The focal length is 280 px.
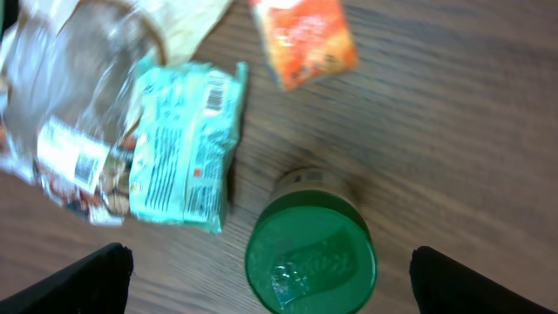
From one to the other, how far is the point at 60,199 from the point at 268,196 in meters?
0.16

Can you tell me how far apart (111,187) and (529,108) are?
300 mm

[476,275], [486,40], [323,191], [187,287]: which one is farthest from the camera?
[187,287]

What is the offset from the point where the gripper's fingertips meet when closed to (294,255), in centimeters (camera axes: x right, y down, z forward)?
(0.9, 1.3, 3.9)

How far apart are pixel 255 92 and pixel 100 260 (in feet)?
0.51

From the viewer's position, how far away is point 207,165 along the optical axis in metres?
0.20

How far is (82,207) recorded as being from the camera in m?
0.22

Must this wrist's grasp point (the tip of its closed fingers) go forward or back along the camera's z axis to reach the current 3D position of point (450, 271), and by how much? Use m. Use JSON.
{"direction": "back", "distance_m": 0.020}

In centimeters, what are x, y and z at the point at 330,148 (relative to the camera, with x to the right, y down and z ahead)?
(4.0, -0.5, 21.0)

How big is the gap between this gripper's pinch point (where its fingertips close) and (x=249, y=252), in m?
0.05

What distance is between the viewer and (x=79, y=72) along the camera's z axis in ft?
0.64

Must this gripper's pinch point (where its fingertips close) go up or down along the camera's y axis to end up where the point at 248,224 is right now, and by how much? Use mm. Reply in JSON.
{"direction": "down", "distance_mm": 21}

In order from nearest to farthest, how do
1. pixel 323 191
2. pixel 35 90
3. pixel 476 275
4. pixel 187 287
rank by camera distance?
pixel 476 275, pixel 323 191, pixel 35 90, pixel 187 287

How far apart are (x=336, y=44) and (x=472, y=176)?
0.14m

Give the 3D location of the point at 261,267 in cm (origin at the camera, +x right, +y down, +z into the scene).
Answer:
(-0.7, 5.5, 13.8)

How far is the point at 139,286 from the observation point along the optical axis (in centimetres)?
25.5

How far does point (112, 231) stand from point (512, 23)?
342 mm

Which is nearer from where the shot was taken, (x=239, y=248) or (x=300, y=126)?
(x=300, y=126)

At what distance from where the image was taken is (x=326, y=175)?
19.8 cm

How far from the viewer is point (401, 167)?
0.21 metres

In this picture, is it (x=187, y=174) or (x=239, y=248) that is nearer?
(x=187, y=174)

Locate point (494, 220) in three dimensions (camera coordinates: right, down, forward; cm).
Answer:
(15.9, 4.7, 20.3)

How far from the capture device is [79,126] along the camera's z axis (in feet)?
0.65

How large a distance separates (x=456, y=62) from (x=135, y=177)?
23.8 cm

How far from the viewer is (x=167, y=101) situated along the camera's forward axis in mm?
195

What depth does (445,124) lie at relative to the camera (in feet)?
0.65

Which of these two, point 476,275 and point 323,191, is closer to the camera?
point 476,275
